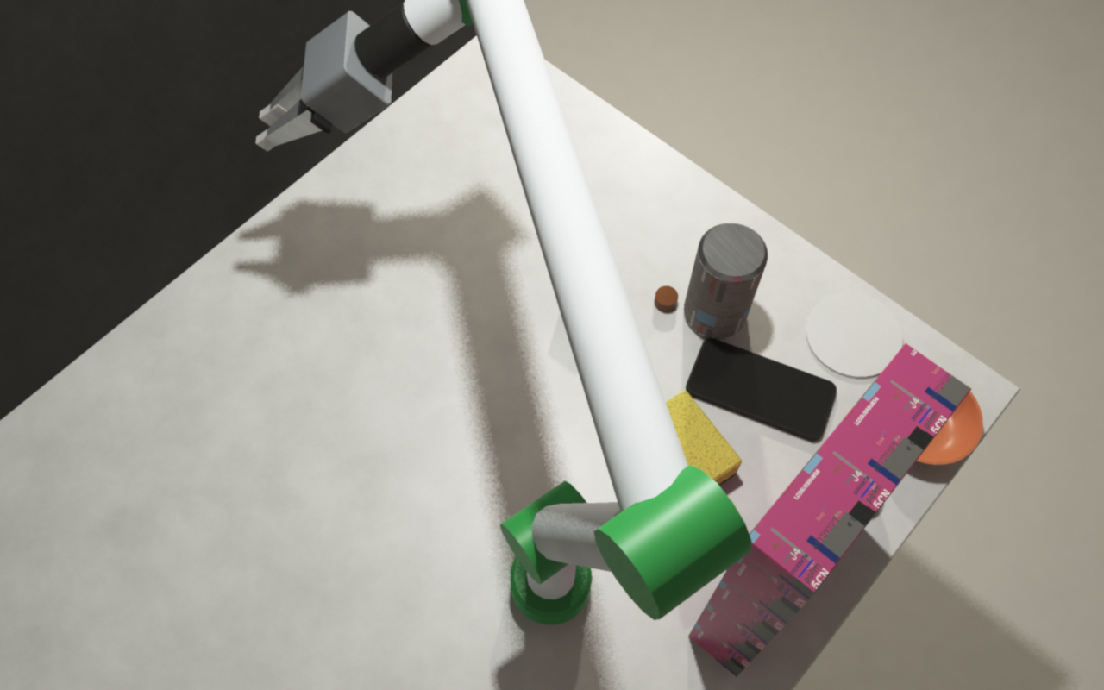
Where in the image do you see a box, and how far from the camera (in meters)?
(827, 507), 0.687 meters

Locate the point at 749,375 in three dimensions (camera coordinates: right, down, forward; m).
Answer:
(0.199, 0.031, 1.054)

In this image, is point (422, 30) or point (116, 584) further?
point (116, 584)

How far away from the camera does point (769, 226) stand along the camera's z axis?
1146mm

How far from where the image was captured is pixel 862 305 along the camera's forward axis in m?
1.10

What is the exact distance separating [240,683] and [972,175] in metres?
1.71

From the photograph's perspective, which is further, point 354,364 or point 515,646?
point 354,364

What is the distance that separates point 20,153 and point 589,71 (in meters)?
1.48

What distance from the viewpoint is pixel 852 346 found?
1074mm

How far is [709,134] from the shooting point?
82.96 inches

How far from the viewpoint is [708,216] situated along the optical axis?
115.1 centimetres

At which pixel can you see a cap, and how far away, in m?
(666, 298), 1.086 m

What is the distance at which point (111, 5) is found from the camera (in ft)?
2.73

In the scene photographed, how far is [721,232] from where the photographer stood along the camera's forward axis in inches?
39.21

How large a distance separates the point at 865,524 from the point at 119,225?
2.379 feet

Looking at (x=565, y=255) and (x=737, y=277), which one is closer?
(x=565, y=255)

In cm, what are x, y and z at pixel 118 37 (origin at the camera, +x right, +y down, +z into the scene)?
(-35.4, -25.1, 85.7)

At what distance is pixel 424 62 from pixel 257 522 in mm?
560

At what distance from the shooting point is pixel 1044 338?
1.90 m
